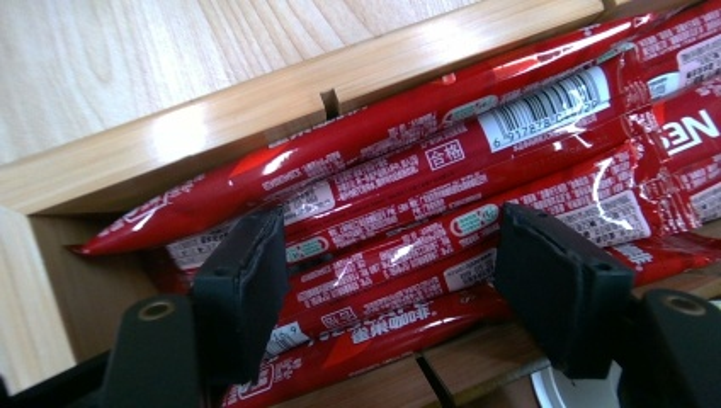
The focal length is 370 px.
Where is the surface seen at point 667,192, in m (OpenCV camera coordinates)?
(0.083, -0.003, 0.099)

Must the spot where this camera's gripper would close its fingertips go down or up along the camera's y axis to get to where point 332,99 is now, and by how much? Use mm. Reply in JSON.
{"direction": "up", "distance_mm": 31}

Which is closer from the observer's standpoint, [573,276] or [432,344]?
[573,276]

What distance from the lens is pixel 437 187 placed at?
0.318ft

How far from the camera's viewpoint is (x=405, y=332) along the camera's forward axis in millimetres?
100

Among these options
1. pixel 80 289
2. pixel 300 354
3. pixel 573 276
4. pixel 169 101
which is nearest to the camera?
pixel 573 276

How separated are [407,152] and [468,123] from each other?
17 mm

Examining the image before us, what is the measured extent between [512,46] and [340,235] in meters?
0.06

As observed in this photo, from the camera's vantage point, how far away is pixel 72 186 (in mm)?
78

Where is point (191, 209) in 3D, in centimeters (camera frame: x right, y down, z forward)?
(-4.0, 0.1, 8.7)

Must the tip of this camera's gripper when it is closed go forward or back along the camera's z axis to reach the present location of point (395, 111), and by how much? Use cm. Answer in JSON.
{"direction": "back", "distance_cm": 2.7}

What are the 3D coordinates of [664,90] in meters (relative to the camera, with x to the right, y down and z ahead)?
(0.085, -0.032, 0.103)

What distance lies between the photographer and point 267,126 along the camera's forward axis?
0.264ft

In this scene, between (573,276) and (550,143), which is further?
(550,143)

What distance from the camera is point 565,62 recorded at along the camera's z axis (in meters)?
0.09

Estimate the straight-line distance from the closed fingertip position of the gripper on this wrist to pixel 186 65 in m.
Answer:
0.11

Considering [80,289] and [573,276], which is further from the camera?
[80,289]

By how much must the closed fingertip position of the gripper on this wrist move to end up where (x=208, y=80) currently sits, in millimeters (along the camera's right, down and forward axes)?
(-73, -59, 43)

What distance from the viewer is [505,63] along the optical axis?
0.09 metres

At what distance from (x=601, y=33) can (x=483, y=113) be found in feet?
0.10

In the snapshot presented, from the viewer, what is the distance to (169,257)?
95 millimetres

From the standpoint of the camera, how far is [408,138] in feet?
0.30

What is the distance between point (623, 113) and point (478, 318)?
0.221 feet

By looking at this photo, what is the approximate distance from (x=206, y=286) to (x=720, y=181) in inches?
5.28

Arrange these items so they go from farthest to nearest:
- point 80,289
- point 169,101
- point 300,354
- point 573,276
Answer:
point 169,101, point 300,354, point 80,289, point 573,276

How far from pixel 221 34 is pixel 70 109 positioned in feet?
0.23

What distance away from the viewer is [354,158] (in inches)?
3.56
